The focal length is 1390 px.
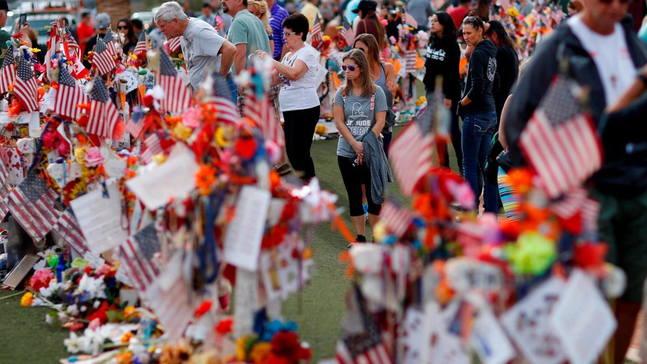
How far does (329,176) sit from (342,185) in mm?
593

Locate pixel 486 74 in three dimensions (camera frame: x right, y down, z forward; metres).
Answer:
(1.51, -1.00, 12.95)

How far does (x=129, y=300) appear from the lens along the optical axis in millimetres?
9172

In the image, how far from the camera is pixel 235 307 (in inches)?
254

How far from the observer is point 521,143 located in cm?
551

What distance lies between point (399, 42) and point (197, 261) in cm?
1690

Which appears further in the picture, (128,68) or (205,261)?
(128,68)

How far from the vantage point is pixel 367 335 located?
6.03 m

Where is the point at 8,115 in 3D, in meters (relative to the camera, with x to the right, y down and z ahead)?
(-2.74, -0.58, 12.09)

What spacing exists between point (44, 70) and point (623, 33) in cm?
973

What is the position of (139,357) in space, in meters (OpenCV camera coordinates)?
(-1.02, 0.98, 7.73)

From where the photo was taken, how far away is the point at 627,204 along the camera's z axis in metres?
6.09

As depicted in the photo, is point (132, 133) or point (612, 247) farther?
point (132, 133)

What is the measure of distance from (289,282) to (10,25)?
58.5 ft

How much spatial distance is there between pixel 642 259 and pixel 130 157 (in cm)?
375

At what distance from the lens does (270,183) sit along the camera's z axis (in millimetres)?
6383

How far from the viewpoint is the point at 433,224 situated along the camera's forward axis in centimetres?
555

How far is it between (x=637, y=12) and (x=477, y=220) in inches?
220

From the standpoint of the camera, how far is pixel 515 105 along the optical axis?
6.12 meters

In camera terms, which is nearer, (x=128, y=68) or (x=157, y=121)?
(x=157, y=121)

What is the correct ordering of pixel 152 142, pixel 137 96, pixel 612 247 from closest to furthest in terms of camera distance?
pixel 612 247, pixel 152 142, pixel 137 96

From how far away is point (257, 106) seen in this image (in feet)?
20.8

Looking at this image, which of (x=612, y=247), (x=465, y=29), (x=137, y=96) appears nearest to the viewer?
(x=612, y=247)
